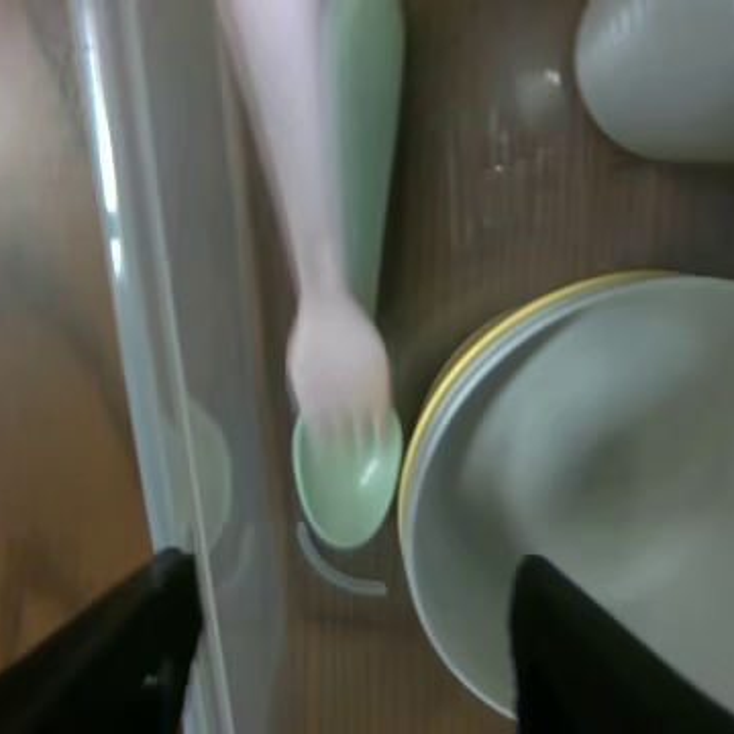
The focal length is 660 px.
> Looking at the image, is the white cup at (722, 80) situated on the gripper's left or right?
right
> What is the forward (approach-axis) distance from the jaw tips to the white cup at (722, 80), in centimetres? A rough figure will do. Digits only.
6
